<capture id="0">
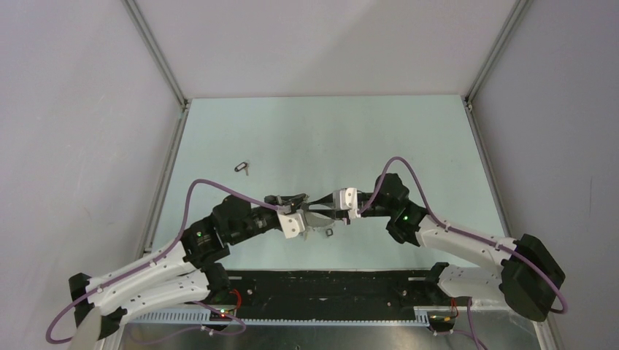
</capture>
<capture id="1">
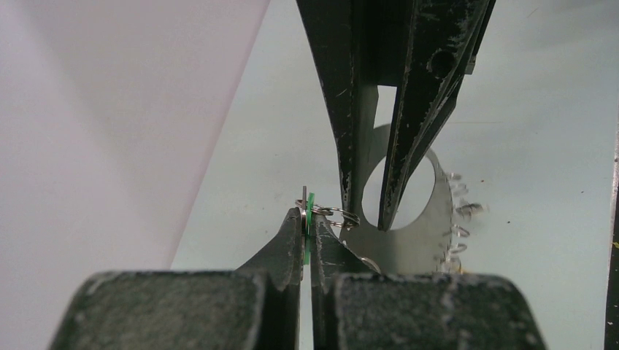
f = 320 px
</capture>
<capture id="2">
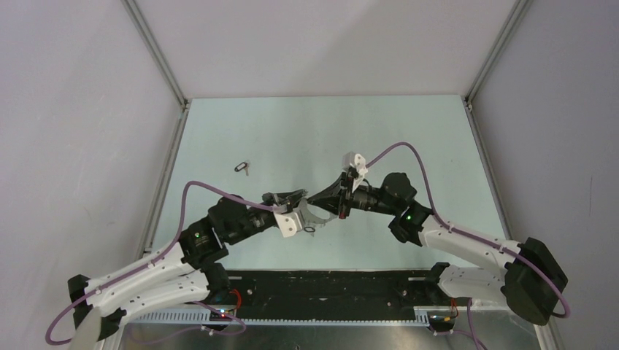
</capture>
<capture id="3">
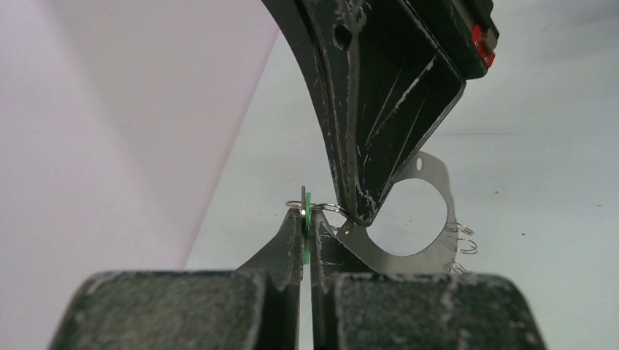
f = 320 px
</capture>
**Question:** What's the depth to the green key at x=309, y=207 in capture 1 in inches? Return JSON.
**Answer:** {"value_in": 5.5}

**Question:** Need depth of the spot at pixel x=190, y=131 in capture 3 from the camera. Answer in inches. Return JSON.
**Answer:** {"value_in": 28.1}

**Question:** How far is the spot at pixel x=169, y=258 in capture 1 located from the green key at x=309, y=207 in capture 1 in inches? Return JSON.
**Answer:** {"value_in": 26.3}

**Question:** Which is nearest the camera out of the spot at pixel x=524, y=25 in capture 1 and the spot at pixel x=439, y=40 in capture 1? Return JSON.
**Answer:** {"value": "spot at pixel x=439, y=40 in capture 1"}

